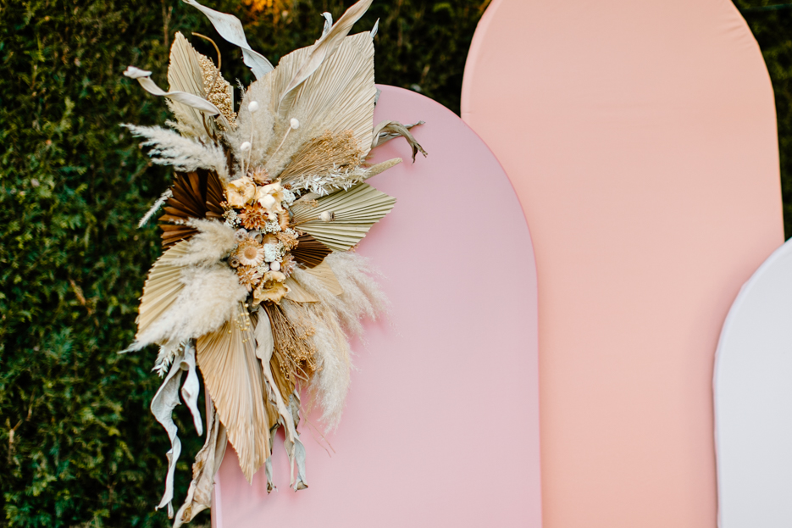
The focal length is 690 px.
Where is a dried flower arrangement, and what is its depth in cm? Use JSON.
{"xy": [263, 244], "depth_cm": 119.5}
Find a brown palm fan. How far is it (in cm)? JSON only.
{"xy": [191, 204], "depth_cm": 116.6}
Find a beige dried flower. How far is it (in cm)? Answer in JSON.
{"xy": [218, 90], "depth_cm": 119.9}
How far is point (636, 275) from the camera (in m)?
1.533
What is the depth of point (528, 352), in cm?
142.4
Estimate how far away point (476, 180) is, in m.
1.406
